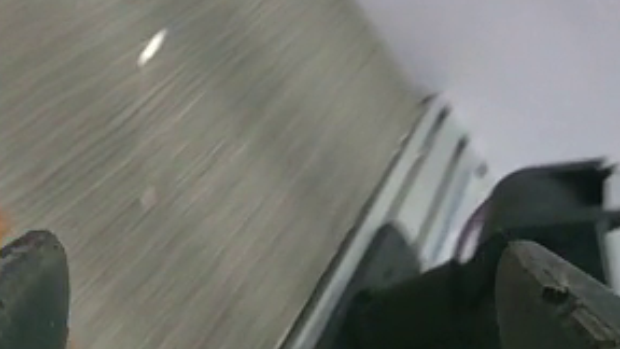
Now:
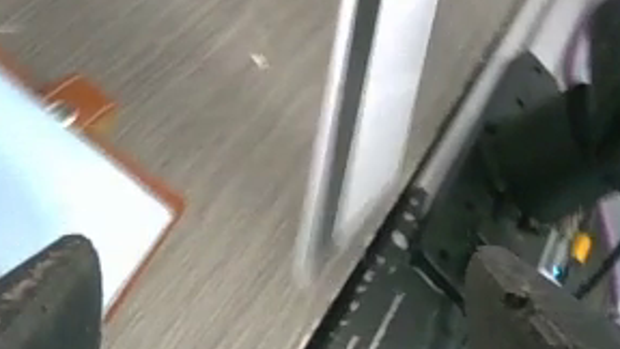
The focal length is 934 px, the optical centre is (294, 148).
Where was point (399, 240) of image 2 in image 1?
out of view
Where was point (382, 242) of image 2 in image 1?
out of view
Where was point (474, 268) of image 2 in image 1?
on the gripper
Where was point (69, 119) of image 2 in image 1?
out of view
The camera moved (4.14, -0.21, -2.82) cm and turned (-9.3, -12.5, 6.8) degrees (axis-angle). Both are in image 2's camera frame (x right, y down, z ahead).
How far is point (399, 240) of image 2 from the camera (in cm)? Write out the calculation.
Match in image 1: out of view, so can't triangulate
Depth ≈ 44.9 cm
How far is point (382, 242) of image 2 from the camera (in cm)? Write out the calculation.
Match in image 1: out of view, so can't triangulate
Depth ≈ 44.6 cm
